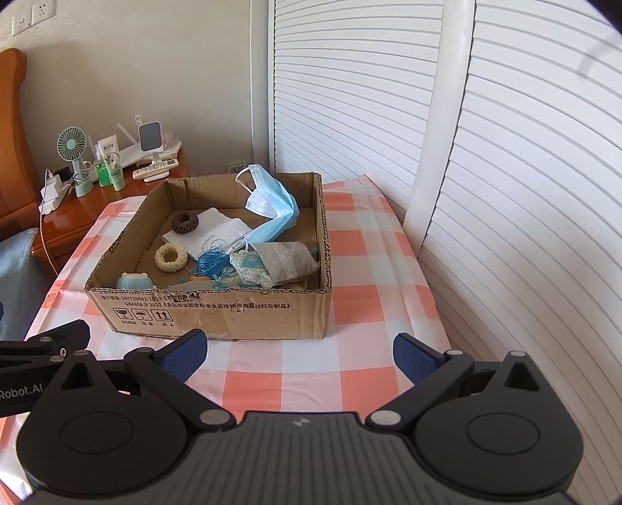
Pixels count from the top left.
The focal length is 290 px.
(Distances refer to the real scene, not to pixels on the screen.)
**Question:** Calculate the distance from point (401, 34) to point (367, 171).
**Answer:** around 29.6 centimetres

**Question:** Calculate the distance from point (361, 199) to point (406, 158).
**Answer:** around 11.0 centimetres

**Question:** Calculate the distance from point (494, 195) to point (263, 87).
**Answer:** around 89.7 centimetres

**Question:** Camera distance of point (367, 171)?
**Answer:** around 56.9 centimetres

